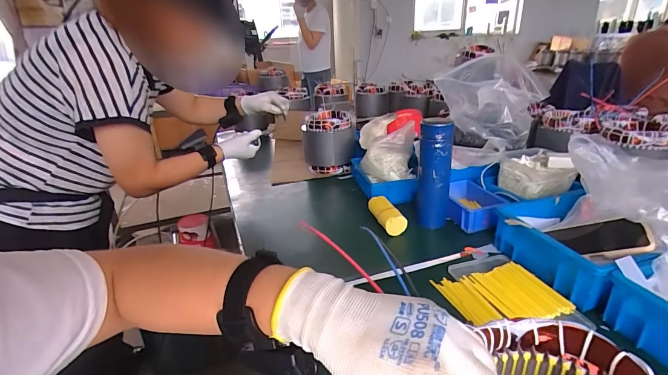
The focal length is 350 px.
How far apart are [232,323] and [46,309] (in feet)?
0.43

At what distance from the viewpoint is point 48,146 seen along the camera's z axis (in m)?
0.69

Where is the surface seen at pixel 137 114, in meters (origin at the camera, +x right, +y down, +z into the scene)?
(-0.378, -0.141, 0.683)

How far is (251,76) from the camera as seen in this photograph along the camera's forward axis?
2.11 m

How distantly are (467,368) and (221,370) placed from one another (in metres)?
1.29

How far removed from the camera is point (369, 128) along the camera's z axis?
102.1 cm

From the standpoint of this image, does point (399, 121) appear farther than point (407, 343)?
Yes

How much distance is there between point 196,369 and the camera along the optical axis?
1280mm

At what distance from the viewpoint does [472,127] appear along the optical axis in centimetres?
83.2

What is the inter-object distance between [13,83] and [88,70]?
0.15m

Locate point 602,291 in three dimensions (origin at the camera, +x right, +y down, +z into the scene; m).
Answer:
(0.371, 0.143, 0.490)

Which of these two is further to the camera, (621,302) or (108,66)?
(108,66)

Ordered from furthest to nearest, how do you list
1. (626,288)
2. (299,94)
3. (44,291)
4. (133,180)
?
1. (299,94)
2. (133,180)
3. (626,288)
4. (44,291)

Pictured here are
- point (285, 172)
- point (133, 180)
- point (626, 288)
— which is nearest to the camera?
point (626, 288)

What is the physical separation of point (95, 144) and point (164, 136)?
38.4cm

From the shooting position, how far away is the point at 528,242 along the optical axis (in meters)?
0.58

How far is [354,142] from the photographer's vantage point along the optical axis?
112.6 cm

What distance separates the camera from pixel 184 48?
3.057 feet

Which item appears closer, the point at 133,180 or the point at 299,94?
the point at 133,180

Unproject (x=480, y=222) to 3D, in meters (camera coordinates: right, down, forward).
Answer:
(0.292, 0.069, 0.707)

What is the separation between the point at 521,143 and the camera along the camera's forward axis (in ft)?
2.78

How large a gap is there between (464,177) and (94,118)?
2.509 feet

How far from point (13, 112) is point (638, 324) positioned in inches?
41.51
